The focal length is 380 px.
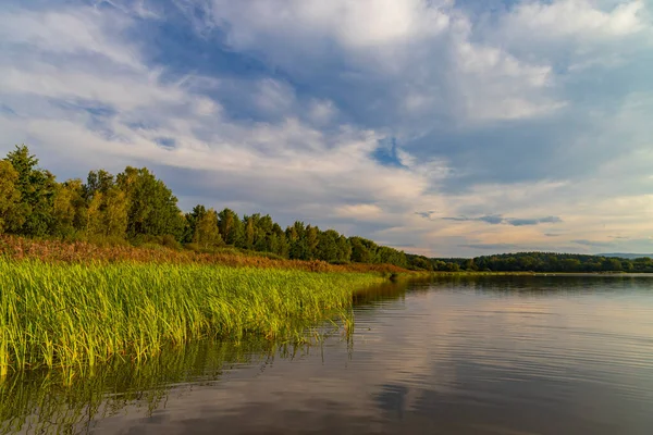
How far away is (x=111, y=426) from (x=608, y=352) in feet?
40.5

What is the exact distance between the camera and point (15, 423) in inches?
206

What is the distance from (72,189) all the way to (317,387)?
7173 centimetres

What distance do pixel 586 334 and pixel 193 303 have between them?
541 inches

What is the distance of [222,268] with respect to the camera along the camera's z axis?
2214 cm

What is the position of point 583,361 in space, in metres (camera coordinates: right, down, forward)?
(6.56, 3.68, 9.77)

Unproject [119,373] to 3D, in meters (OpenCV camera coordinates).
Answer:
(-4.05, 3.05, 7.48)

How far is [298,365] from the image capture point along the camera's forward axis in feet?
28.2

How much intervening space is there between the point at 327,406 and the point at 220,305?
7.12 meters

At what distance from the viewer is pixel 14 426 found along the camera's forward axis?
5.14 metres

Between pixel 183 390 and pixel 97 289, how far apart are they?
4.49m

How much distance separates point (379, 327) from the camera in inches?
571

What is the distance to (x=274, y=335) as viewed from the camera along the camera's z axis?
38.3 feet

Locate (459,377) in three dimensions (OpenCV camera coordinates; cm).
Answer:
(281, 338, 806)

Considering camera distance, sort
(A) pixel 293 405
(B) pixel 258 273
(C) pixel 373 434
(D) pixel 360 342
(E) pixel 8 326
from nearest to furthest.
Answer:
(C) pixel 373 434 → (A) pixel 293 405 → (E) pixel 8 326 → (D) pixel 360 342 → (B) pixel 258 273

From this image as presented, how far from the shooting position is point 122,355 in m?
8.73

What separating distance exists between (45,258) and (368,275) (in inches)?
1717

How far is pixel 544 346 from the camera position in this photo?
11.6 meters

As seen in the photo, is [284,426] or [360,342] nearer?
[284,426]

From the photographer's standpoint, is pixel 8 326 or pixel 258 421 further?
pixel 8 326

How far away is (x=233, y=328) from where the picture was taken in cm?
1226

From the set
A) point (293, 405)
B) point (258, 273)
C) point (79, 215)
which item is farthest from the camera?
point (79, 215)

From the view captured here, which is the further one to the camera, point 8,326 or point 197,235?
point 197,235
